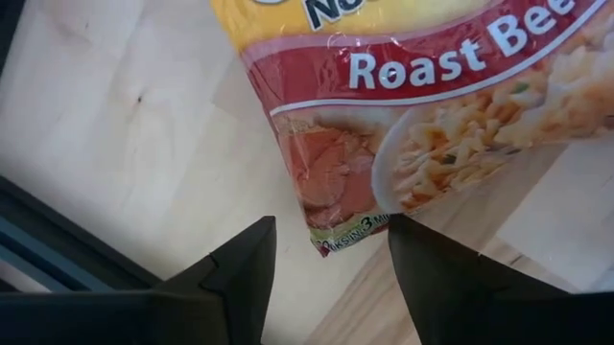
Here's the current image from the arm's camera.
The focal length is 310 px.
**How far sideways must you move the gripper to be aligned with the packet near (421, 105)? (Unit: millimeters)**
The left-right offset of the packet near (421, 105) with respect to the end effector is 20 mm to the right.

